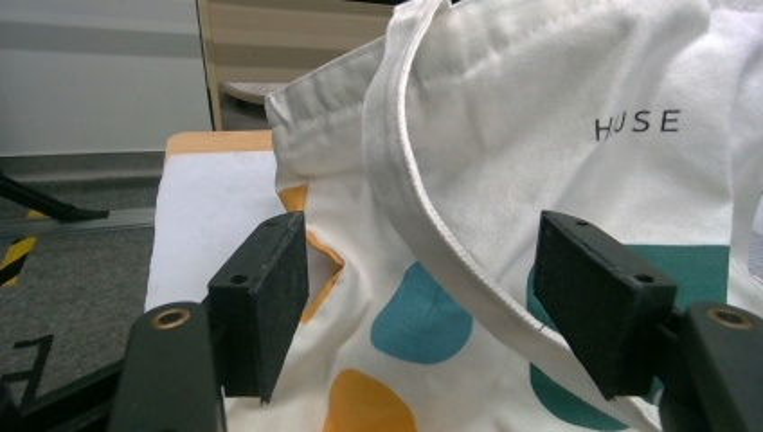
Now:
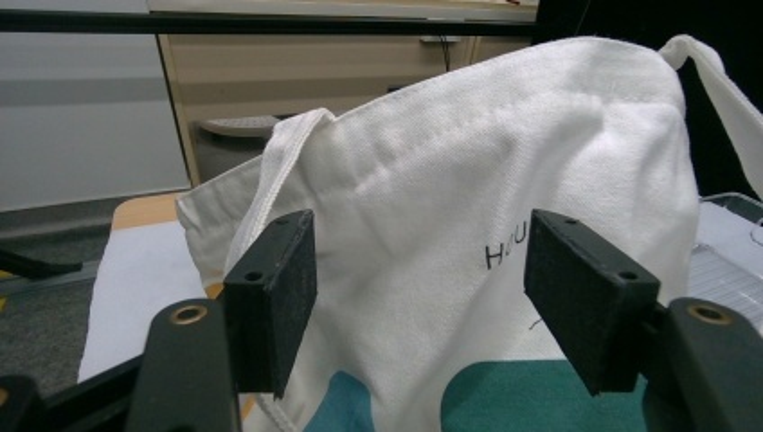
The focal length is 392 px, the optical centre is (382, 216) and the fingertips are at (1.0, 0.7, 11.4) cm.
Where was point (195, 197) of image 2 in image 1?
[289, 91]
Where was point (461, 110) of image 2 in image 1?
out of view
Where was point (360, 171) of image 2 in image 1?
[471, 57]
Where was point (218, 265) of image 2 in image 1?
[301, 164]
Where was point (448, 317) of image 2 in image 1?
[553, 185]
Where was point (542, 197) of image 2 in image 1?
[645, 88]
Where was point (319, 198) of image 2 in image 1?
[424, 86]
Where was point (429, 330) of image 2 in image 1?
[530, 200]
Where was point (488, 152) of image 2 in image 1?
[604, 34]
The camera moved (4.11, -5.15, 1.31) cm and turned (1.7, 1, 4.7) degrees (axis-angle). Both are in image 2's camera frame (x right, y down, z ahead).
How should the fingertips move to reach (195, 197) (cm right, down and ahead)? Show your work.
Same point in image 1: (289, 91)
Lens distortion: small
Without the rotation = (289, 91) rotated by (-1.7, -1, -4.7) degrees = (273, 111)
Parallax in y = 111 - 197 = -86 px
Pixels from centre = 111 - 216 = -105 px
Depth = (focal length × move down - pixels from centre × move ahead) / parallax = (392 × (-5.15) - (-105) × 1.31) / (-86) = (-2018.8 - (-137.55)) / (-86) = -1881.25 / (-86) = 21.9 cm
Right of the camera = (x - centre x) × depth / focal length = (195 - 382) × 21.9 / 392 = -10.4 cm
Down from the camera = (y - centre y) × depth / focal length = (197 - 216) × 21.9 / 392 = -1.1 cm
Offset = (right, down, depth) - fingertips = (-10.4, -1.1, 21.9) - (1.0, 0.7, 11.4) = (-11.4, -1.8, 10.5) cm
Between the fingers? no
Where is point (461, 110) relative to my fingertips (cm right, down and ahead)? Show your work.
Same point in image 1: out of view, so can't triangulate
Depth ≈ 15.5 cm
Right of the camera = (x - centre x) × depth / focal length = (461 - 382) × 15.5 / 392 = 3.1 cm
Down from the camera = (y - centre y) × depth / focal length = (110 - 216) × 15.5 / 392 = -4.2 cm
Offset = (right, down, depth) - fingertips = (3.1, -4.2, 15.5) - (1.0, 0.7, 11.4) = (2.1, -4.9, 4.1) cm
Between the fingers? no
